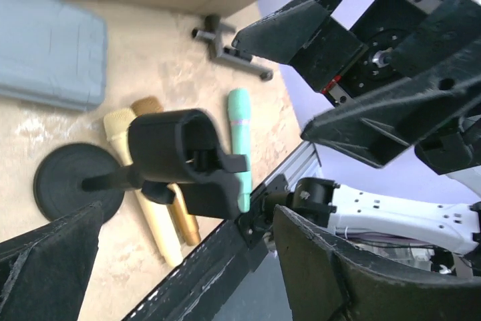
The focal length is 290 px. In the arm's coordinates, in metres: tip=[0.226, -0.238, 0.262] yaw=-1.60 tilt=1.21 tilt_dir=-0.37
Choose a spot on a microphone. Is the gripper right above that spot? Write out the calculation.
Microphone: pixel (239, 98)
Where the gripper would land: (51, 222)
Gap right in the picture ≈ 0.294 m
Gap up in the picture ≈ 0.238 m
Picture right, in the arm's axes = (cos(yaw), sin(yaw)) = (cos(-1.60), sin(-1.60)) = (-0.029, -1.000)
Picture up, in the arm's axes = (-sin(yaw), cos(yaw)) = (1.000, -0.029)
Move = gap right × picture right + gap up × picture up = 0.294 × (-0.029, -1.000) + 0.238 × (1.000, -0.029) = (0.229, -0.301) m
Goal = tip + move = (0.226, -0.238) + (0.229, -0.301) = (0.455, -0.539) m
Length of the move = √(0.229² + (-0.301)²) = 0.378 m
Lined up (within 0.02 m)? 0.378 ≥ 0.02, so no
